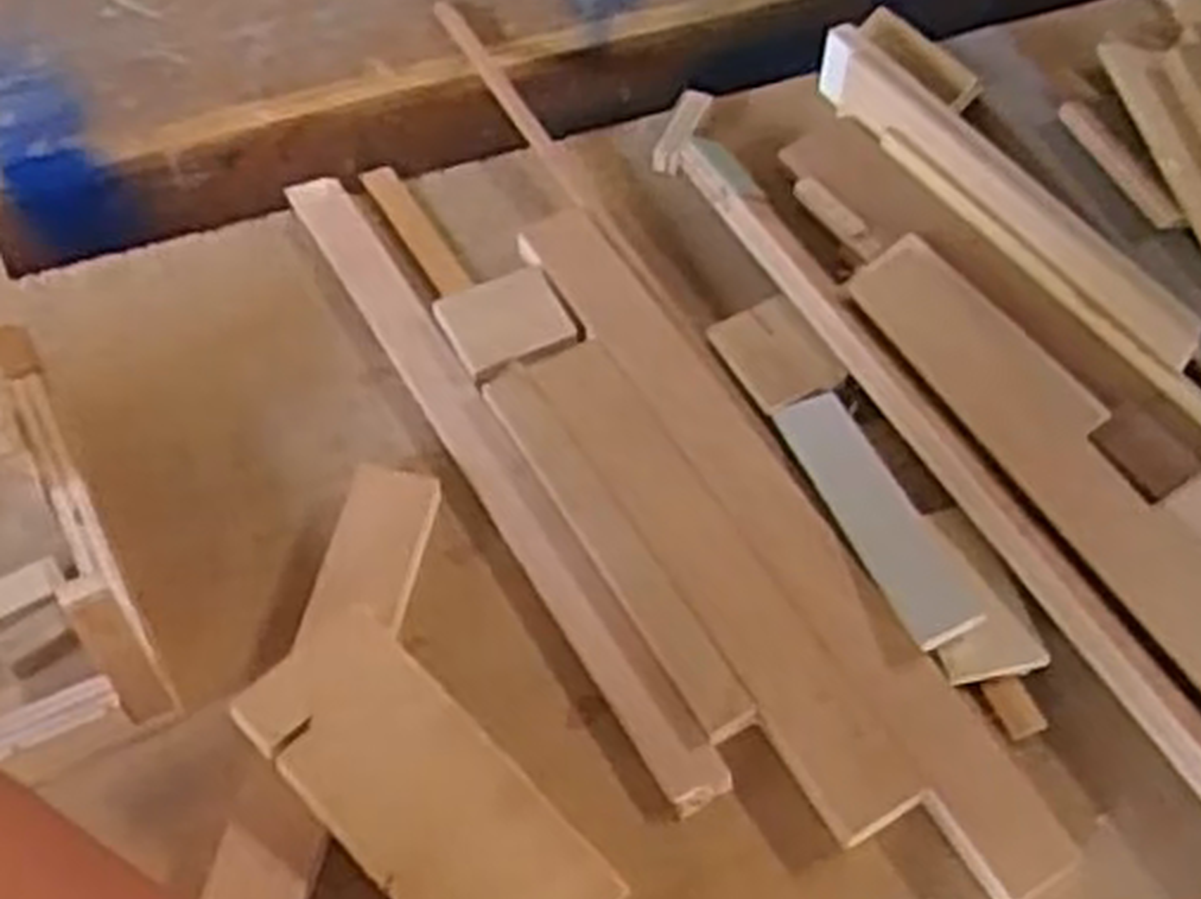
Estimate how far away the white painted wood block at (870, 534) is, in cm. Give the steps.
Edges: (800, 399), (960, 636)
Physical size: about 13.8 cm
Apparent size = sqrt((960 - 800)^2 + (636 - 399)^2) = 286 px
Focal length: about 1370 px
Depth = focal length * physical size / apparent size = 1370 * 13.8 / 286 = 66.1 cm
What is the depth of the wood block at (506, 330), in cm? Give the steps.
Edges: (450, 344), (560, 298)
Physical size: about 6.2 cm
Apparent size = sqrt((560 - 450)^2 + (344 - 298)^2) = 119 px
Depth = focal length * physical size / apparent size = 1370 * 6.2 / 119 = 71.4 cm
